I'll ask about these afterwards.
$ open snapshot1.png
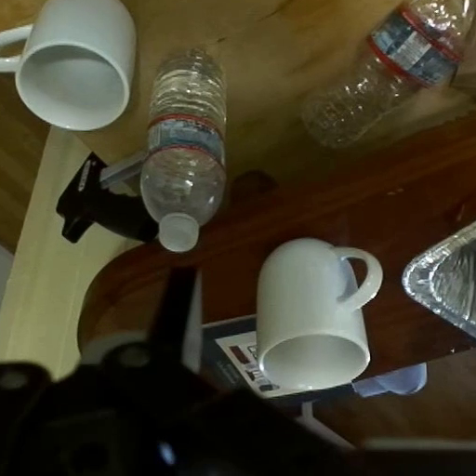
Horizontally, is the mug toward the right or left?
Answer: left
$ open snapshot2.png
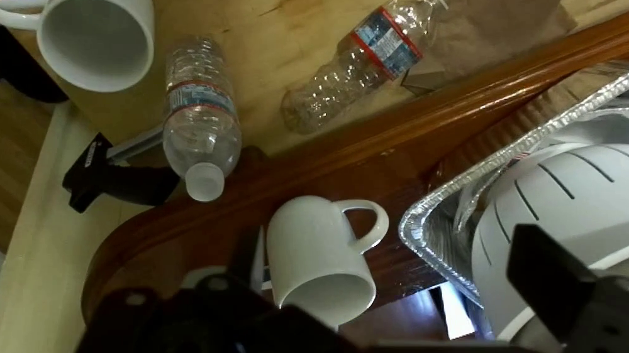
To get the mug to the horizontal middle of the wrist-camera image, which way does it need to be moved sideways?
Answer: right
